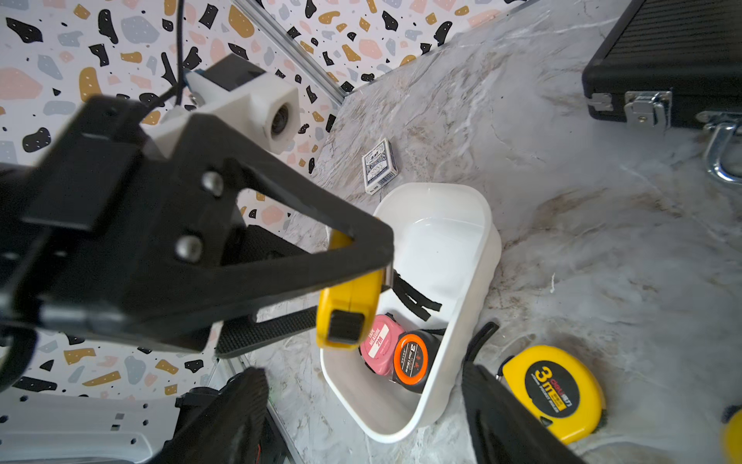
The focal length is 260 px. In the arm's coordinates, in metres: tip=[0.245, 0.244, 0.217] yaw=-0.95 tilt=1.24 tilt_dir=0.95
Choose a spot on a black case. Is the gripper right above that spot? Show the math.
Black case: pixel (671, 47)
Going straight down, the gripper lands at: (540, 414)
Gap right in the image ≈ 0.180 m
Gap up in the image ≈ 0.200 m
Image right, in the arm's axes = (cos(yaw), sin(yaw)) = (cos(-0.95), sin(-0.95)) = (0.582, -0.813)
Image up, in the arm's axes = (-sin(yaw), cos(yaw)) = (0.813, 0.582)
Move = gap right × image right + gap up × image up = 0.180 × (0.582, -0.813) + 0.200 × (0.813, 0.582) = (0.267, -0.030) m
New position = tip + move = (0.245, 0.244) + (0.267, -0.030) = (0.512, 0.214) m
Distance to move = √(0.267² + (-0.030)²) = 0.269 m
Lined up (within 0.02 m)? 0.269 ≥ 0.02, so no
